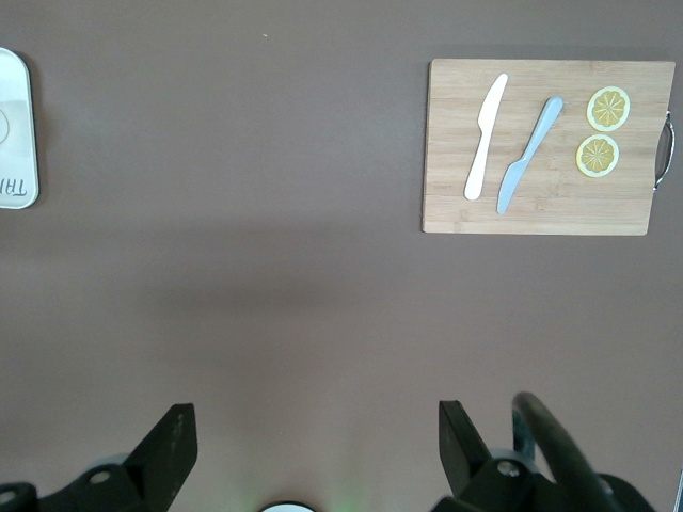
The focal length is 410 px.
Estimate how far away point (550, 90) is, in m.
0.561
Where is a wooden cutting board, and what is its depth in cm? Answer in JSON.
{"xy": [556, 200], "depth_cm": 59.1}
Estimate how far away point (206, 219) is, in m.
0.613
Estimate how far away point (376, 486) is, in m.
0.696
